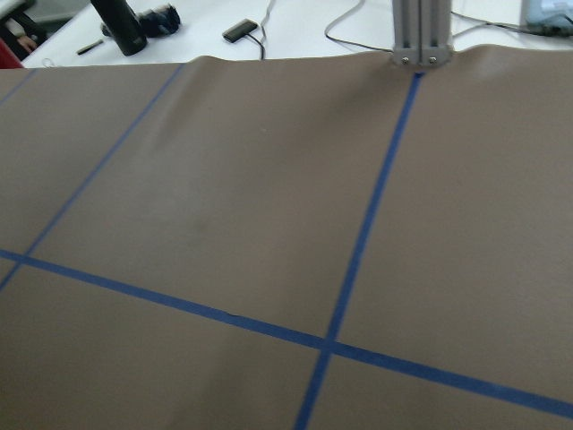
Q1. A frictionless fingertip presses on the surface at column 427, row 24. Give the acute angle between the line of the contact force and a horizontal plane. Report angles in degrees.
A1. approx. 0°

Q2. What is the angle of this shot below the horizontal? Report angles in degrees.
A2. approx. 49°

